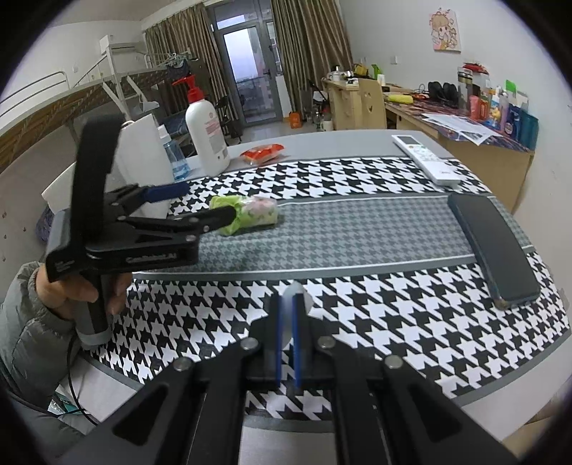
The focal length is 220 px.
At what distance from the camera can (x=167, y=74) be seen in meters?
1.900

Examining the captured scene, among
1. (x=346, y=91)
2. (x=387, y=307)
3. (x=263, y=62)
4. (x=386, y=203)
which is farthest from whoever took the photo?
(x=263, y=62)

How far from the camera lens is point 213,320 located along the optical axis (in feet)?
0.567

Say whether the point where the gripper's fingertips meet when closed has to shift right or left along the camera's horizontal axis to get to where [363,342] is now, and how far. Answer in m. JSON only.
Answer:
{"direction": "right", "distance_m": 0.054}

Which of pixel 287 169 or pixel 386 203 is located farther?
pixel 287 169

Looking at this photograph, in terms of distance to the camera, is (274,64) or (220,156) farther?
(274,64)

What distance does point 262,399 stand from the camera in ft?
0.396

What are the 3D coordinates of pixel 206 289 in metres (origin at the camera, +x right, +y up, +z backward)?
(-0.078, -0.044, -0.198)

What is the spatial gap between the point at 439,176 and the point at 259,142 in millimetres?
397

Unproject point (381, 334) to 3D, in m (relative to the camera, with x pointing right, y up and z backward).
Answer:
(0.070, -0.066, -0.140)

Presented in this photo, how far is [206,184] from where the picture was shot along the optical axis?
0.367 m

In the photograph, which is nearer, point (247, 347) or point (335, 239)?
point (247, 347)

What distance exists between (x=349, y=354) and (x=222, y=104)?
120.53 inches

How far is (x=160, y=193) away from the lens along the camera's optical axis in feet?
0.679

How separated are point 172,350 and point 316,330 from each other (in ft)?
0.471

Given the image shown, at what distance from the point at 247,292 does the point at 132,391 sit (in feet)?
0.492

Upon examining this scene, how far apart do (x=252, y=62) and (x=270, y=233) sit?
4.006m

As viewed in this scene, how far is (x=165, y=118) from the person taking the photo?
2909 mm

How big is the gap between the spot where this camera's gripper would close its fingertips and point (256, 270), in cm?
8.2

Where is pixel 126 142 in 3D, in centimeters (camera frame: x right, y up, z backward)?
(-22.2, 14.1, -21.8)

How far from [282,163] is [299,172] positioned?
0.165 ft

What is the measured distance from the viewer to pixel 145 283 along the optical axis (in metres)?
0.218

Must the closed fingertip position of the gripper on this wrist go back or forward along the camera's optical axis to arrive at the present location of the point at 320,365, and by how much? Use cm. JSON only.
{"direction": "back", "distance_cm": 6.1}

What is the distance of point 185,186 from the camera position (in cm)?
23.6

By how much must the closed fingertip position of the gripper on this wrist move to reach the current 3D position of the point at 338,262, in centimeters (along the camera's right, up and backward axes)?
(4.6, 2.0, -6.6)

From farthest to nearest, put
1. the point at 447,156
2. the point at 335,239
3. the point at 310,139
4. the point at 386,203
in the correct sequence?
1. the point at 310,139
2. the point at 447,156
3. the point at 386,203
4. the point at 335,239

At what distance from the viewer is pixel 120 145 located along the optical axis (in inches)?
8.15
